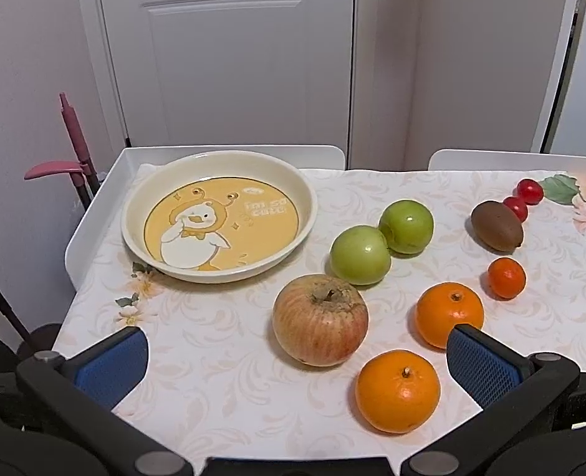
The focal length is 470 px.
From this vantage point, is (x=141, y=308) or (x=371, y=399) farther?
(x=141, y=308)

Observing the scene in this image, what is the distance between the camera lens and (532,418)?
2.74 inches

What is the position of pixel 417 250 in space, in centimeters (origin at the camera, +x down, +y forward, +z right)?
(1.2, 44.4, 12.2)

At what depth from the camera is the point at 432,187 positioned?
1.779 feet

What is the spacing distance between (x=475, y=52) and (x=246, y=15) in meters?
0.724

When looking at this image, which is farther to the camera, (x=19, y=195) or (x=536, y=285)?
(x=19, y=195)

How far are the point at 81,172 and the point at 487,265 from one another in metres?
0.602

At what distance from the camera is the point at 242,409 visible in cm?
33.6

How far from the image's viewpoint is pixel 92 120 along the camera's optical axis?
4.516 feet

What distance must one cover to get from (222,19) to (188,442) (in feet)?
4.076

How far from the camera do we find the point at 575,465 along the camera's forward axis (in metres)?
0.054

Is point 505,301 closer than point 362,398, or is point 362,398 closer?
point 362,398

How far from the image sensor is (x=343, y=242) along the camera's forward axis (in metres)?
0.411

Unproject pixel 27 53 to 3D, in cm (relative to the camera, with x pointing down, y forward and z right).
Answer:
(-45.9, 96.4, -67.0)

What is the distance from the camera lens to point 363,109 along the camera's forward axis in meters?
1.448

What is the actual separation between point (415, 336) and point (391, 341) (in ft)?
0.071

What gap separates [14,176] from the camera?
970 mm
